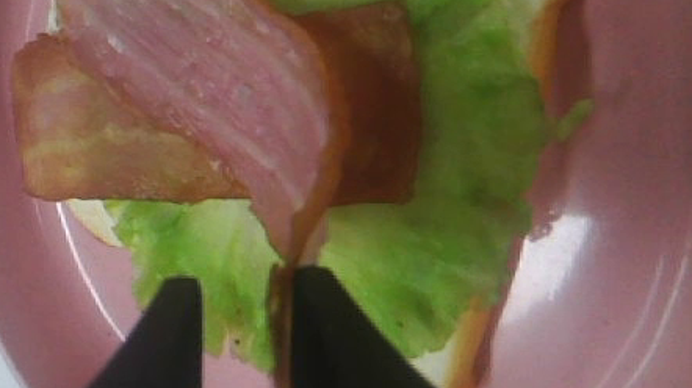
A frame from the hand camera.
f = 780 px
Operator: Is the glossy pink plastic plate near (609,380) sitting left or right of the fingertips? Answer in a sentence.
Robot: In this image, the glossy pink plastic plate near (609,380) sits on the gripper's right.
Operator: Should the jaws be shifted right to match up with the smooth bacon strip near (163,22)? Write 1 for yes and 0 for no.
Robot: 0
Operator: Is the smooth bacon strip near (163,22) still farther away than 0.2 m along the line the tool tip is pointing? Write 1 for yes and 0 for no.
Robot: 0
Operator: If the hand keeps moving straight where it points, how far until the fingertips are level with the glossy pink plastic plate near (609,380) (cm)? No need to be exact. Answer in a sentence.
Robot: The approach depth from the fingertips to the glossy pink plastic plate near (609,380) is about 3 cm.
